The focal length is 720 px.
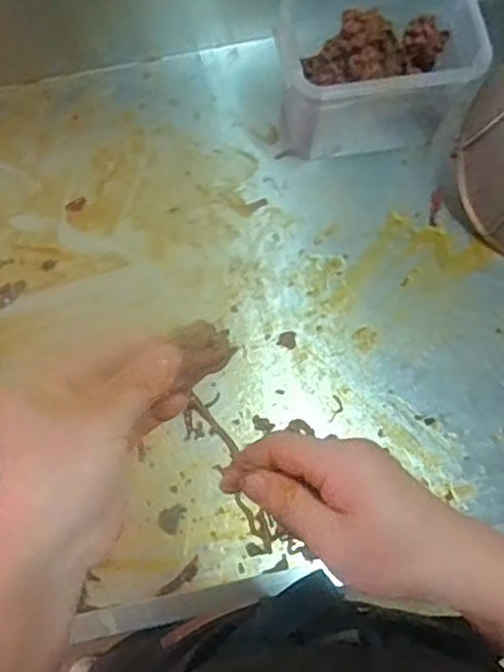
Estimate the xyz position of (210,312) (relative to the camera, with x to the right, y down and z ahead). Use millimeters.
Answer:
(-53, -25, 894)

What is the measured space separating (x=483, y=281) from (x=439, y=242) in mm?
75

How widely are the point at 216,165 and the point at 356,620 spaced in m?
0.698

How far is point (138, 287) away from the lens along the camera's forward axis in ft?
2.920

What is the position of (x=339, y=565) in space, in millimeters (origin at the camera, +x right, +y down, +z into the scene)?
(43, 113, 345)

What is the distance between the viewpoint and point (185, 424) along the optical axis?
84.3 cm

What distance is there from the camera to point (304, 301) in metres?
0.918

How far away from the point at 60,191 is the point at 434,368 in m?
0.522

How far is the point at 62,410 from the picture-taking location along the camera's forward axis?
331 millimetres

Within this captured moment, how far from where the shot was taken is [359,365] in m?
0.893

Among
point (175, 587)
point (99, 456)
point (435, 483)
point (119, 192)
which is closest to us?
point (99, 456)

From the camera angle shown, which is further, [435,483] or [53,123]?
[53,123]

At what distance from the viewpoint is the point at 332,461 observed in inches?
13.87

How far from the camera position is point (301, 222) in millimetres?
959

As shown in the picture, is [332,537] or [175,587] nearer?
[332,537]

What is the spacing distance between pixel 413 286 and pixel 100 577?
1.707ft

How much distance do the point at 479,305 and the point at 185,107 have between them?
467 millimetres

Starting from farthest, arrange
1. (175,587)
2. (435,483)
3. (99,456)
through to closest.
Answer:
1. (435,483)
2. (175,587)
3. (99,456)

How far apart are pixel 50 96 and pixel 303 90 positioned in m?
0.348

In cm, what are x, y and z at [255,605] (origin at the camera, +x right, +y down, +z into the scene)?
(0.3, 17.5, 44.6)

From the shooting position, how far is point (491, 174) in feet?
3.040

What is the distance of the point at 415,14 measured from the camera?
0.973 metres

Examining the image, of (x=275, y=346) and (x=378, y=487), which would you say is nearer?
(x=378, y=487)
